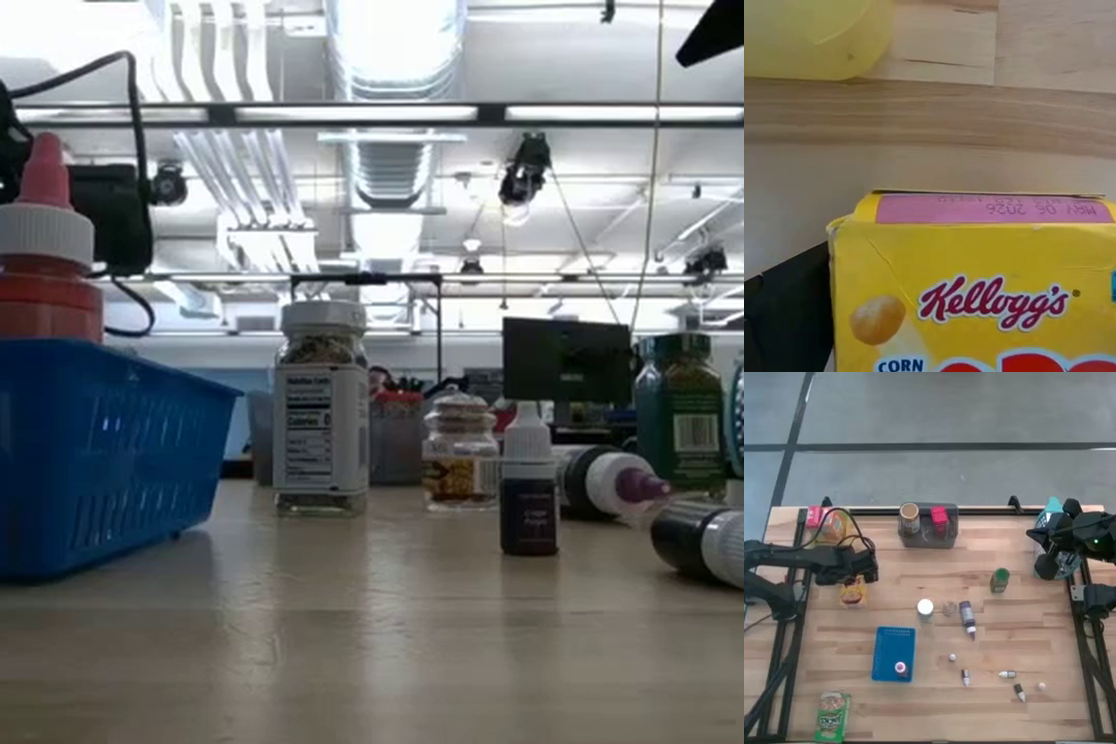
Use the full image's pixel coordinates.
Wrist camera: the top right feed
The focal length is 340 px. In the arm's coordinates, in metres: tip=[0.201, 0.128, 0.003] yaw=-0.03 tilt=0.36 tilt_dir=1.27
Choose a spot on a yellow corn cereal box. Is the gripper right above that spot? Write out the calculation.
Yellow corn cereal box: pixel (988, 284)
Going straight down, the gripper lands at: (980, 247)
Error right in the image ≈ -0.005 m, after correcting for the viewing angle (in raw pixels, the point is right of the landing spot)
Error up in the image ≈ -0.002 m
Image right, in the arm's axes = (cos(yaw), sin(yaw)) = (cos(-0.03), sin(-0.03)) = (1.000, -0.030)
Image up, in the arm's axes = (-sin(yaw), cos(yaw)) = (0.030, 1.000)
Move = error right × image right + error up × image up = -0.005 × (1.000, -0.030) + (-0.002) × (0.030, 1.000) = (-0.005, -0.002) m
Goal = tip + move = (0.201, 0.128) + (-0.005, -0.002) = (0.196, 0.126) m
Length of the move = √((-0.005)² + (-0.002)²) = 0.005 m
Lined up (within 0.02 m)? 0.005 < 0.02, so yes
